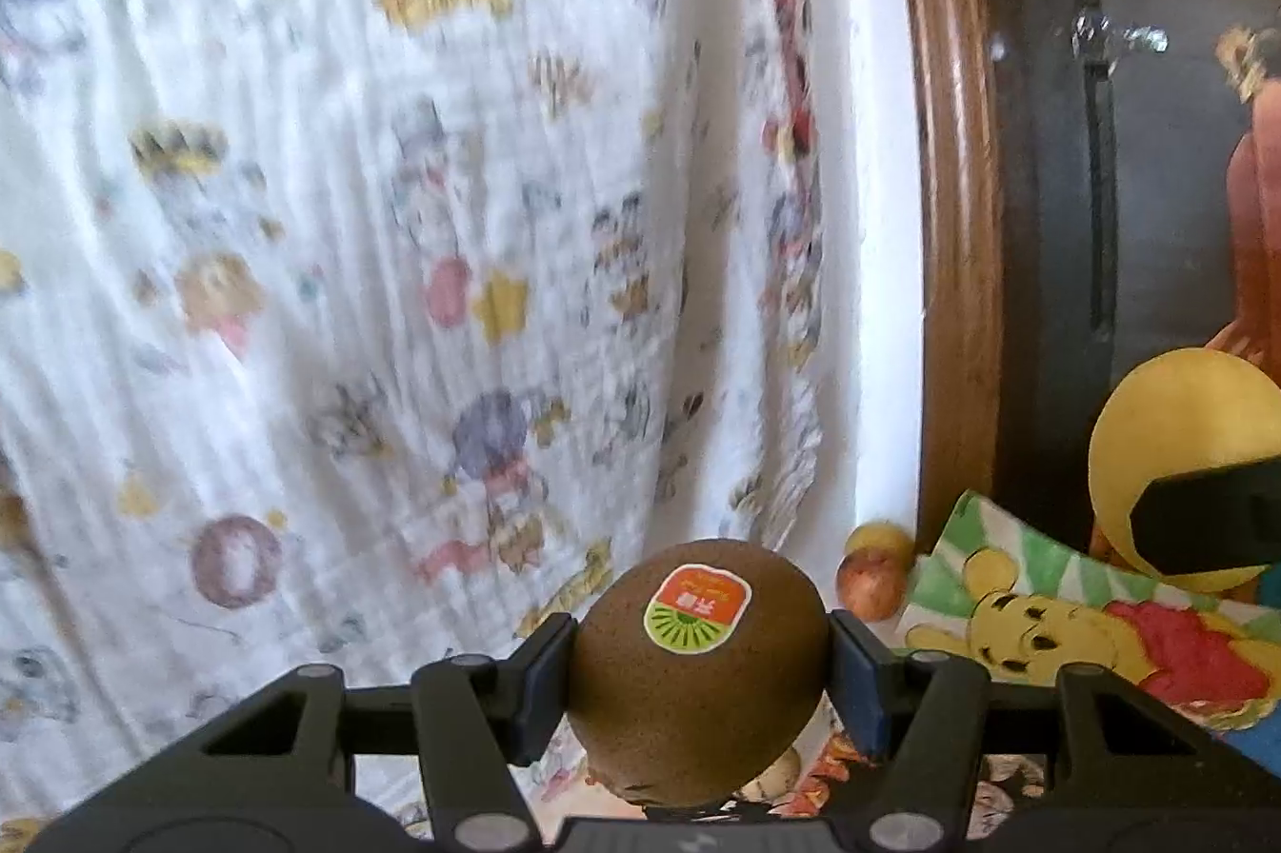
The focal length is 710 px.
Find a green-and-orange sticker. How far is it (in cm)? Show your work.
Pixel: (698, 608)
Edges: (657, 590), (734, 629)
Apparent size = √((734 − 657)² + (629 − 590)²) = 86 px
Physical size ≈ 1.6 cm
Distance from the camera = focal length × physical size / apparent size = 710 × 1.6 / 86 = 13.2 cm
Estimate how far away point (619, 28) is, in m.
0.314
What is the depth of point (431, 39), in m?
0.244
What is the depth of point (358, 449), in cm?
24.6
